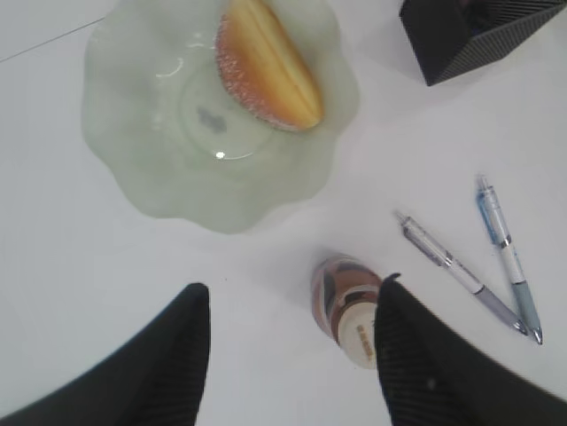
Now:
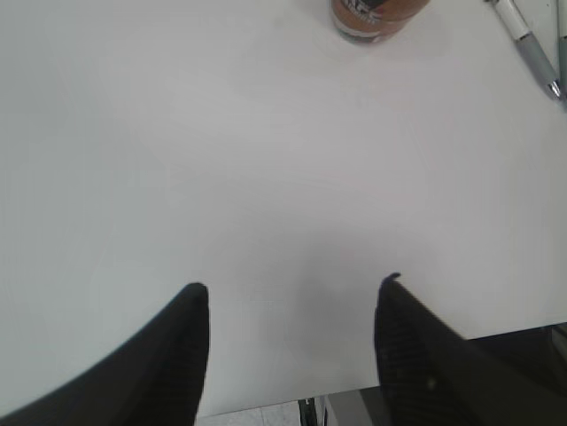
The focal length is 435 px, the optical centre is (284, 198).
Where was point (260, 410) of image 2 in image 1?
out of view
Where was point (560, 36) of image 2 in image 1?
[512, 282]
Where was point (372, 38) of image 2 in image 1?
hidden
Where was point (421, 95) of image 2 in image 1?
hidden
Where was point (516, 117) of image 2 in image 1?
[494, 355]
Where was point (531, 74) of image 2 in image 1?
[496, 316]
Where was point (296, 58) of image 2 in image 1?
[293, 344]
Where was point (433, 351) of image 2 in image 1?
on the gripper
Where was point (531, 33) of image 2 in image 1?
[484, 286]
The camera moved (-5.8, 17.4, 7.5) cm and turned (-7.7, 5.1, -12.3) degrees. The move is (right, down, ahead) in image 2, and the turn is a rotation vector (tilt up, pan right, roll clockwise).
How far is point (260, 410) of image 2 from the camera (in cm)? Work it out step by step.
Same point in image 1: out of view, so can't triangulate
Depth ≈ 37.3 cm
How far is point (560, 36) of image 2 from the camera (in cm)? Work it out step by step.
Same point in image 1: (512, 282)
Lens distortion: small
Without the rotation = (512, 282) rotated by (7.7, -5.1, 12.3) degrees = (445, 260)
Disparity in y = 260 - 36 = 224 px
Pixels from centre = 260 - 198 = 62 px
Depth = (focal length * move down - pixels from centre * move ahead) / disparity = (435 * 17.4 - 62 * 7.5) / 224 = (7569 - 465) / 224 = 7104 / 224 = 31.7 cm
